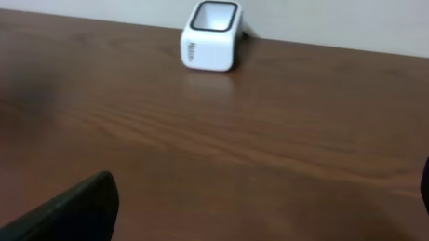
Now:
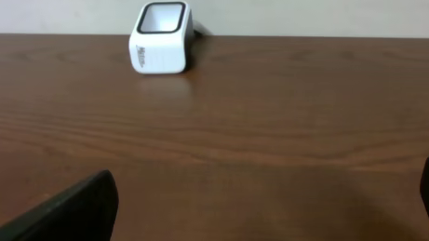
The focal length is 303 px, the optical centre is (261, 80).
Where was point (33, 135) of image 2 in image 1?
[88, 114]
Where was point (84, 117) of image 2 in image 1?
[133, 103]
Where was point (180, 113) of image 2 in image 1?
[223, 111]
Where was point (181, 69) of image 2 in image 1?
[228, 68]
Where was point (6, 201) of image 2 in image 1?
[61, 171]
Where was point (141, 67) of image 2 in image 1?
[190, 62]
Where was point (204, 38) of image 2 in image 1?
[251, 40]
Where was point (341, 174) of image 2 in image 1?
[380, 195]
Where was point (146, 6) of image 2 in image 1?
[200, 4]
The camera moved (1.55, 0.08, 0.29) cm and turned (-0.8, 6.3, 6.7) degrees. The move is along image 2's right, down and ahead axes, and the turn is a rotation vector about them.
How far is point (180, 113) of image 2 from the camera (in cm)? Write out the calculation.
Match in image 1: (223, 111)
Lens distortion: small
Corrected for the turn = (223, 111) rotated by (0.8, -6.3, -6.7) degrees = (192, 114)
Parallax in x = 192 - 180 = 12 px
Pixels from centre = 192 - 261 = -69 px
Depth = (focal length * move right - pixels from centre * move ahead) / parallax = (303 * 1.55 - (-69) * 0.29) / 12 = (469.65 - (-20.01)) / 12 = 489.66 / 12 = 40.8 cm
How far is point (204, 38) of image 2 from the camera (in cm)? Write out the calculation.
Match in image 1: (251, 40)
Lens distortion: small
Corrected for the turn = (251, 40) rotated by (0.8, -6.3, -6.7) degrees = (212, 39)
Parallax in x = 212 - 204 = 8 px, too small to triangulate
Depth by eye: about 61.0 cm
